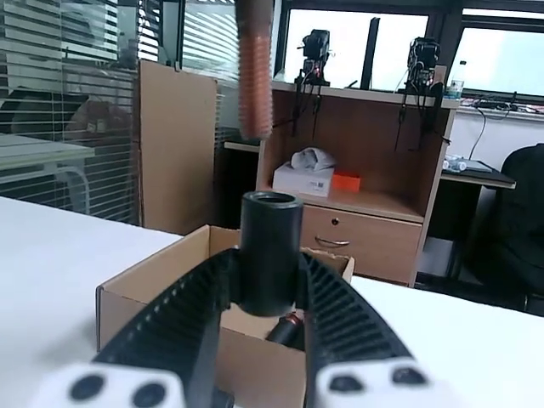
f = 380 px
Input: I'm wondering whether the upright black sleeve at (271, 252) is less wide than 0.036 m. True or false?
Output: True
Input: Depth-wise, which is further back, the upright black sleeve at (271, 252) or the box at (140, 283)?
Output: The box sits farther back.
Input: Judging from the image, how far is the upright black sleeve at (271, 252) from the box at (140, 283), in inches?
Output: Estimated: 8.4 in.
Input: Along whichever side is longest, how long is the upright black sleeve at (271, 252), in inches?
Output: around 1.6 in
